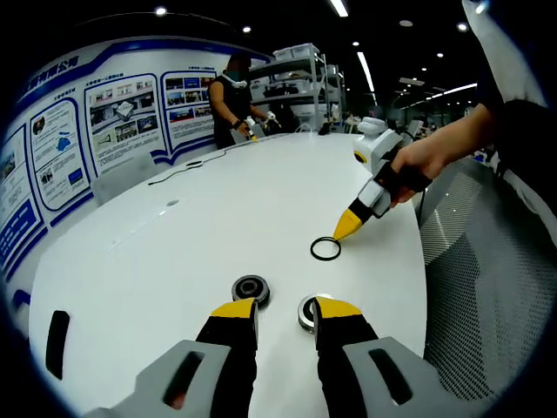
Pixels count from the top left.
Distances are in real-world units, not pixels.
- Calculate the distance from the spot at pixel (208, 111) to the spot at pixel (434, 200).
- 2.80 m
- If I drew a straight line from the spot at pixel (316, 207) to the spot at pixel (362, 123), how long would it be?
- 0.19 m
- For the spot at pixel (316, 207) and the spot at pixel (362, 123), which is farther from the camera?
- The spot at pixel (316, 207)
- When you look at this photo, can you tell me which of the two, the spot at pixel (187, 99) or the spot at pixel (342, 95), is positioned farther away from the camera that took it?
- The spot at pixel (342, 95)
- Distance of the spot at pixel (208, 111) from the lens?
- 2.23 m
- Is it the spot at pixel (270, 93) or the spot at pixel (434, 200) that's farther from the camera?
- The spot at pixel (270, 93)
